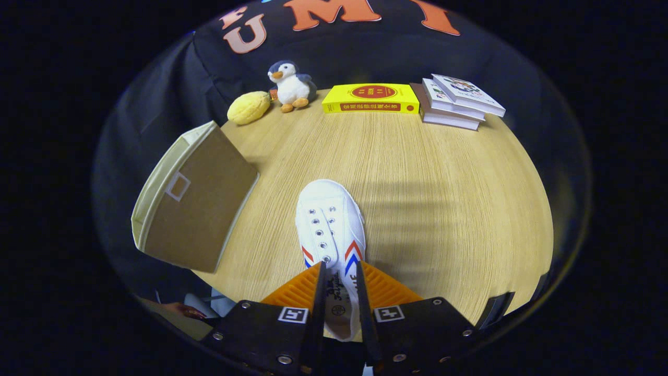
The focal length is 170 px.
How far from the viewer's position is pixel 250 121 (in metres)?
0.50

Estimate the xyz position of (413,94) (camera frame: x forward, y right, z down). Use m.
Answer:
(0.368, 0.206, -0.323)

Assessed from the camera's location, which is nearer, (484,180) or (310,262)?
(310,262)

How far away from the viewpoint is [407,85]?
0.42 meters

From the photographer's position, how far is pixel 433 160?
27.6 centimetres

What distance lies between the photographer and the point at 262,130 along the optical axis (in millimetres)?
446

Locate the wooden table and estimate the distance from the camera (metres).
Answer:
[443,198], 0.232 metres

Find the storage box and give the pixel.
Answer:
[195,201]

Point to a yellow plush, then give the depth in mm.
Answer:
(249, 107), 450 mm

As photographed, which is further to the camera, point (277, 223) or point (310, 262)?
point (277, 223)

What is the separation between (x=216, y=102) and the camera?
70.4 cm

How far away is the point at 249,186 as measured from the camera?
30.9 cm

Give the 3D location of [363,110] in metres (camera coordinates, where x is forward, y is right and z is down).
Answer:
(0.399, 0.062, -0.254)

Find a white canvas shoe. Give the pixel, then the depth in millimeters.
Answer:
(330, 224), 187 millimeters

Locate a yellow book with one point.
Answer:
(371, 98)

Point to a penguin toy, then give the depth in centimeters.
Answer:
(290,86), 41.6 centimeters

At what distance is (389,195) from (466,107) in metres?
0.32

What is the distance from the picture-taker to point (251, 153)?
38.8 centimetres

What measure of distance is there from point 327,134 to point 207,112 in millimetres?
960

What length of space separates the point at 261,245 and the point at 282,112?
481 mm

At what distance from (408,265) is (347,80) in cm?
75.1

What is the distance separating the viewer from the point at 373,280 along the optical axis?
11.0 cm

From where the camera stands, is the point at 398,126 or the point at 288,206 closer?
the point at 288,206
